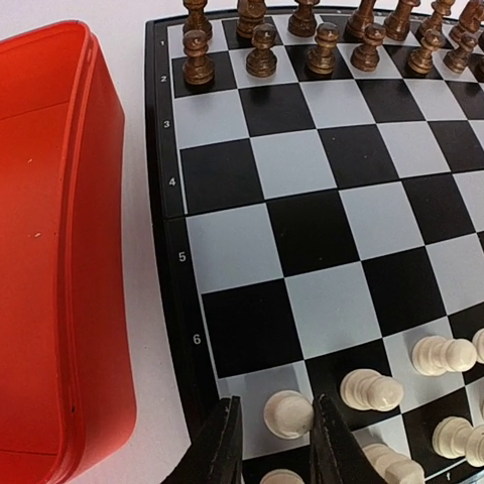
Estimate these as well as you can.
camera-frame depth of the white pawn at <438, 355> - 10.8 cm
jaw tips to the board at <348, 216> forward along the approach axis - 6.9 cm
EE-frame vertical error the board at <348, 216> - up 3.5 cm
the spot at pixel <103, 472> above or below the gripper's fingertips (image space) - below
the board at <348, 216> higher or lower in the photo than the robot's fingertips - higher
